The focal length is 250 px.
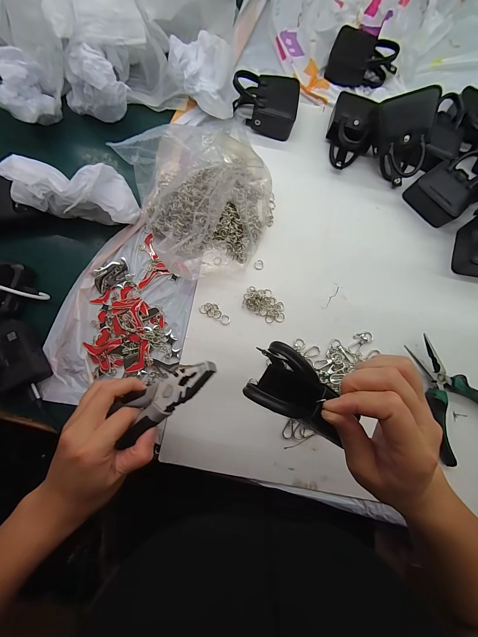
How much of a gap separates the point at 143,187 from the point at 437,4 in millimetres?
599

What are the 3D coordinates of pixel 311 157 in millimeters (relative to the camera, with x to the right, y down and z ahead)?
(113, -252, 395)

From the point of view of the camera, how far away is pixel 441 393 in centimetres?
32.0

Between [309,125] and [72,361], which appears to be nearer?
[72,361]

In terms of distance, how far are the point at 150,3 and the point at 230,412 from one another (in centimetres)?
55.5

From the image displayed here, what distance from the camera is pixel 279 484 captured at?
0.311m

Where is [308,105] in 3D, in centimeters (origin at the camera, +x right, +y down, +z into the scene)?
(11.3, -34.6, 41.1)

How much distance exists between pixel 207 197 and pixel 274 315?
0.184 meters

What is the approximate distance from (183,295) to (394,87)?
485 millimetres

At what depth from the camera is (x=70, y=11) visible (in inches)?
11.76

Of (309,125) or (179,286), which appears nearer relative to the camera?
(179,286)

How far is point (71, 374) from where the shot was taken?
0.321 meters

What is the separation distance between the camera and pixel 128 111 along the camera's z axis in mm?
394

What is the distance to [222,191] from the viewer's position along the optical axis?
0.341 m

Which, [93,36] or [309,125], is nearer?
[93,36]

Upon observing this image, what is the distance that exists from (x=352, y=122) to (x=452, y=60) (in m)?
0.247

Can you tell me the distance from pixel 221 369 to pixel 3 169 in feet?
1.128

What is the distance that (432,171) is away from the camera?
0.359m

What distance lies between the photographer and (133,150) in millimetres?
342

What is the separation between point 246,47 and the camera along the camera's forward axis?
0.423 m

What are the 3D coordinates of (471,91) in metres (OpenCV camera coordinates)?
(0.359, -0.351, 0.391)
